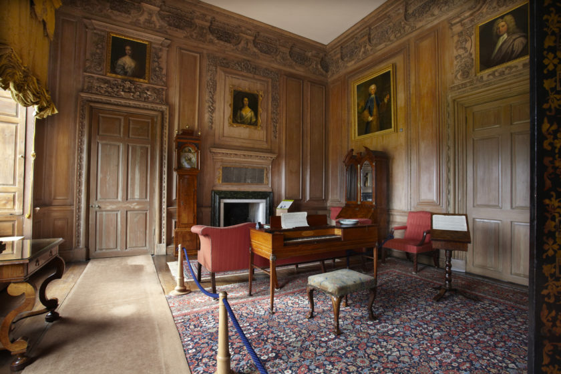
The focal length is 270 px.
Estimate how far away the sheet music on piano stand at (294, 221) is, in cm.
341.4
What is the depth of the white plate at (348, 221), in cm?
365.5
